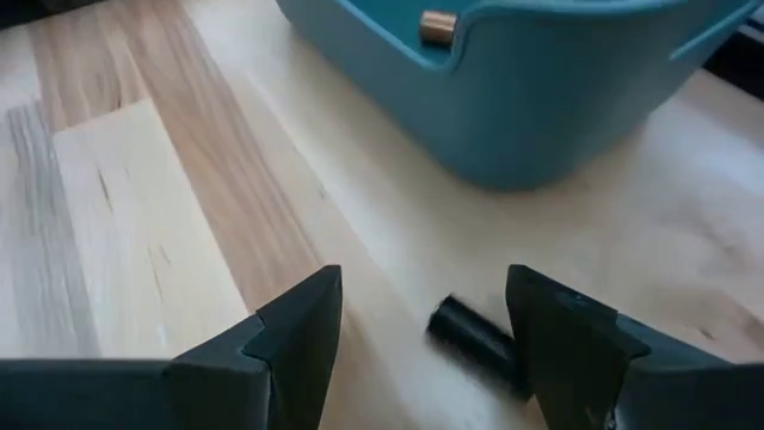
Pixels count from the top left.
<question>To tow the teal bin near (558, 69) further from the centre of the photo, which side of it should the rope be tied to, left or right?</question>
<answer>right</answer>
<question>Suppose a robot must pull the teal bin near (558, 69), not push it, so it ends up further off-centre in the image. Which side of the teal bin near (558, 69) should the gripper hold, right or left?</question>
<answer>right</answer>
